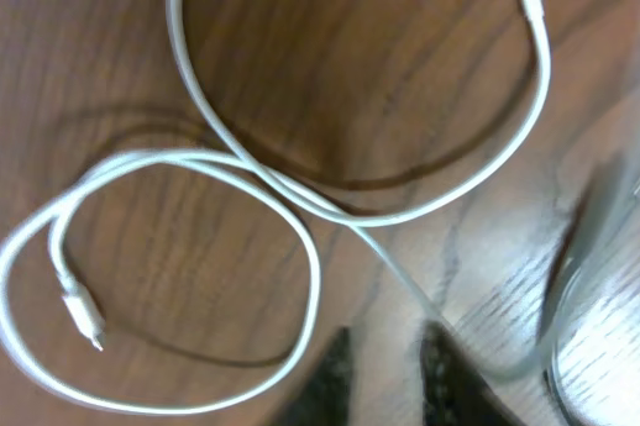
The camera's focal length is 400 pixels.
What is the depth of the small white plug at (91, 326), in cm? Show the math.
Actual size ≈ 2.6 cm
Edges: (73, 291), (103, 348)
Apparent size = √((103 - 73)² + (348 - 291)²) = 64 px
Distance from the camera = focal length × actual size / apparent size = 400 × 2.6 / 64 = 16.2 cm
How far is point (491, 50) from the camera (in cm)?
11.3
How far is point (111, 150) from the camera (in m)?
0.131
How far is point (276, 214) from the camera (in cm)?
13.5
